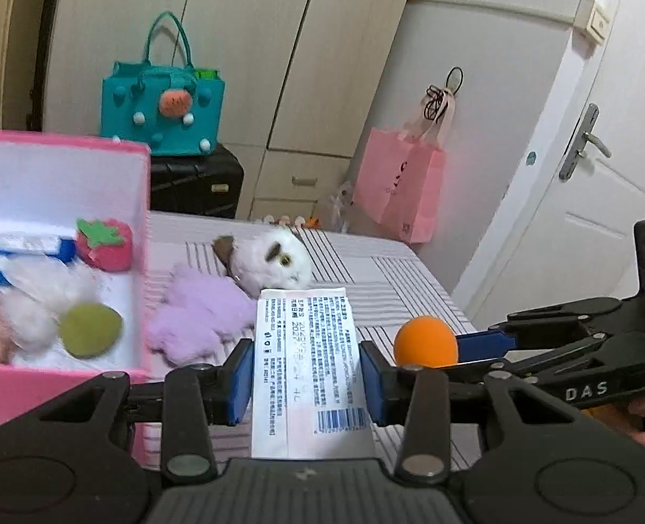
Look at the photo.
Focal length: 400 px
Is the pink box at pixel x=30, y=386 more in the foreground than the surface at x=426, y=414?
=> no
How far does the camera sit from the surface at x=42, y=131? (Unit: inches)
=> approx. 33.8 inches
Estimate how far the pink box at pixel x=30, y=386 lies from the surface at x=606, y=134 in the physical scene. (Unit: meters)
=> approx. 1.234 meters
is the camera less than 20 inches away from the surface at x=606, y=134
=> no
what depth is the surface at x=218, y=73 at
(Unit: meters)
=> approx. 0.937 meters
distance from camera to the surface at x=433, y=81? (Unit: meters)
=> approx. 1.081 meters
